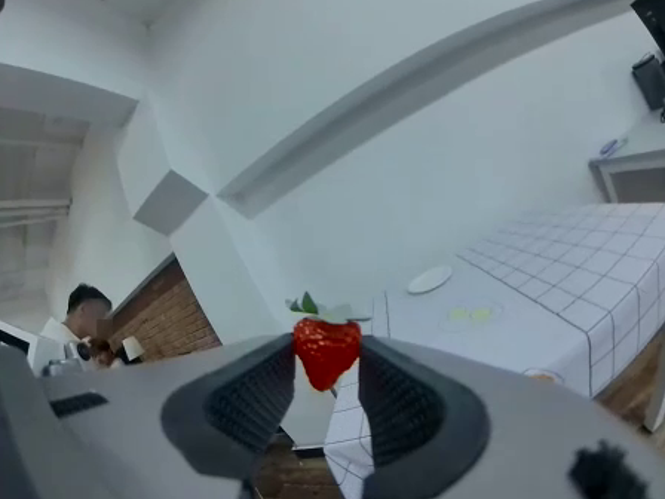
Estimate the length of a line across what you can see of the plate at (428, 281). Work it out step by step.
Physical span ≈ 16.7 cm
Edges: (406, 292), (452, 269)
Span in the image = √((452 − 406)² + (292 − 269)²) = 51 px
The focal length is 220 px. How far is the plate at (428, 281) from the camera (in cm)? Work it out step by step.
Distance from the camera = focal length × physical span ÷ span in the image = 220 × 16.7 ÷ 51 = 72.0 cm
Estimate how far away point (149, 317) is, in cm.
148.6
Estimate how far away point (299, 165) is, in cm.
100.0
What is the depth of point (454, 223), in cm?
83.3
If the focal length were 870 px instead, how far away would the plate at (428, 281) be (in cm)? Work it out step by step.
Distance from the camera = focal length × physical span ÷ span in the image = 870 × 16.7 ÷ 51 = 284.9 cm
